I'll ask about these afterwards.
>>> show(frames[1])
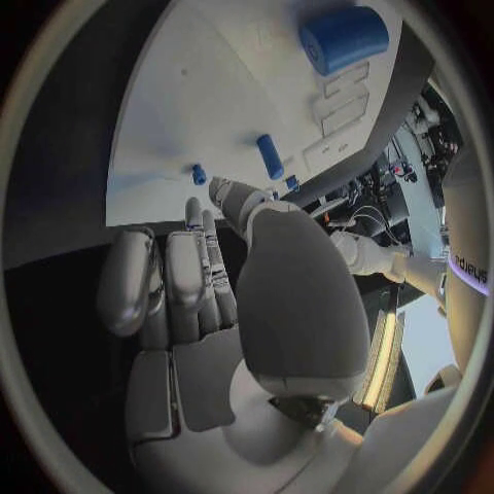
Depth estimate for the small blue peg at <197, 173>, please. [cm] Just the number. 12.6
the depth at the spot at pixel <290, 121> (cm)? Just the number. 13.4
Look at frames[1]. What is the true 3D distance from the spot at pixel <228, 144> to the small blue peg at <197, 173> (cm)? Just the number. 4.2
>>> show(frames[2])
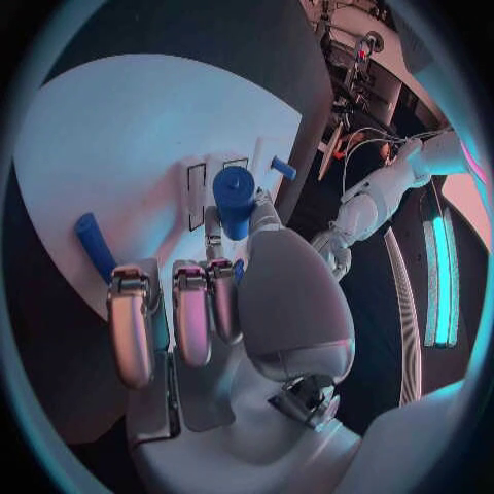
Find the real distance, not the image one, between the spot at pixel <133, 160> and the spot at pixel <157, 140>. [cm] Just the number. 2.0
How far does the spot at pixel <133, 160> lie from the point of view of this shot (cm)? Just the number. 7.0
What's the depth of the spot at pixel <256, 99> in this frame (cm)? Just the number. 12.7
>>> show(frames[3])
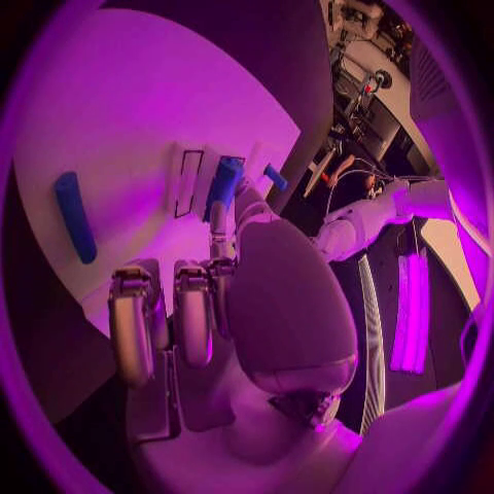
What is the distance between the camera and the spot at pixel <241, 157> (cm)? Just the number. 13.5
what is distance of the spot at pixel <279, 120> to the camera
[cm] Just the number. 17.2
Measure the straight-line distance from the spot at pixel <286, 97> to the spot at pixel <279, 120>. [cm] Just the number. 2.9
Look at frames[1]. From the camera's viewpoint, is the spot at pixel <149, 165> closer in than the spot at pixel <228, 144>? yes
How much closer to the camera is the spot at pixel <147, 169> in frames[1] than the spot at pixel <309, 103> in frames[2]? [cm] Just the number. 12.9
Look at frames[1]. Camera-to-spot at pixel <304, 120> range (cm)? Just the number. 13.6
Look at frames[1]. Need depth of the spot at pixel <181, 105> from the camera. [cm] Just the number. 7.5
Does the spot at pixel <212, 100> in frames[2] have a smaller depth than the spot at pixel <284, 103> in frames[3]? yes
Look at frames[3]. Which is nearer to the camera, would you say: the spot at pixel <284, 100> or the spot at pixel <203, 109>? spot at pixel <203, 109>
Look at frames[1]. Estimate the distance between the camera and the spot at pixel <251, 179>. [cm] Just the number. 22.5
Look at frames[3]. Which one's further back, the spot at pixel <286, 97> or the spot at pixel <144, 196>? spot at pixel <286, 97>
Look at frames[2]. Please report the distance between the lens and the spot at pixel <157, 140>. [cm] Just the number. 7.7
